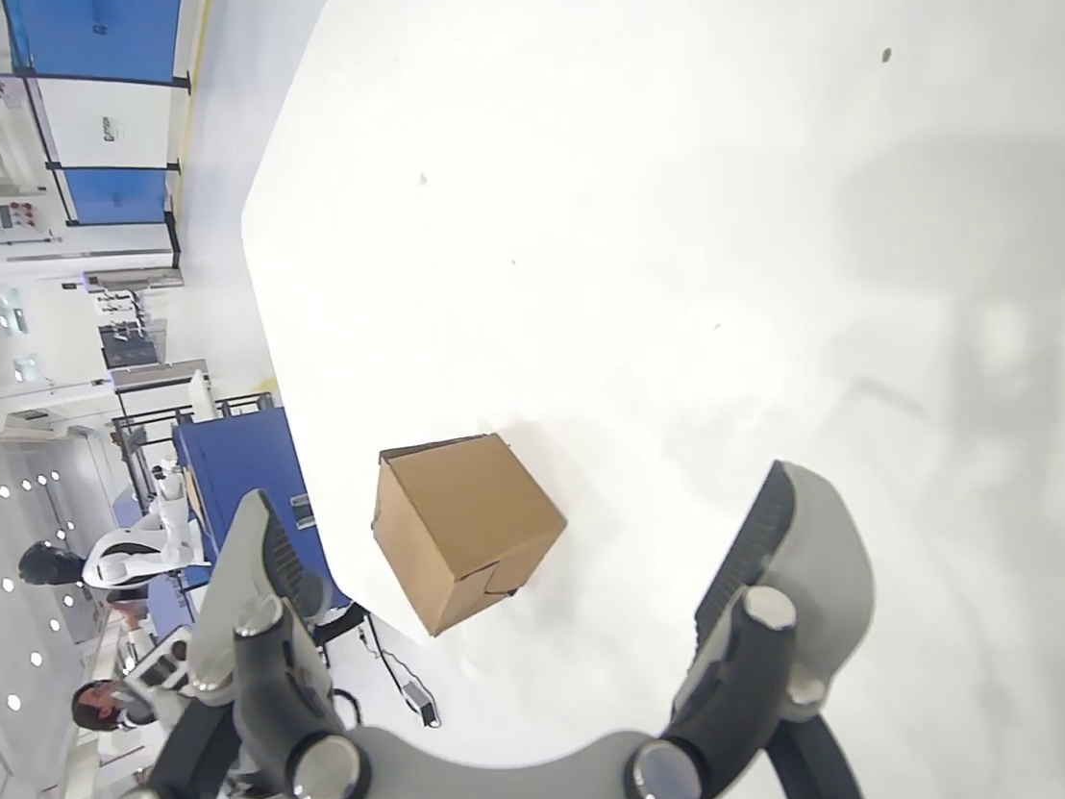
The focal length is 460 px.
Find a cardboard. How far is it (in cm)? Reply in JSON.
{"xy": [465, 525], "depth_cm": 25.3}
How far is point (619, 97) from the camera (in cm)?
18.8
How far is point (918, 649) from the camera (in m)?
0.154
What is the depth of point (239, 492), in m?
1.246
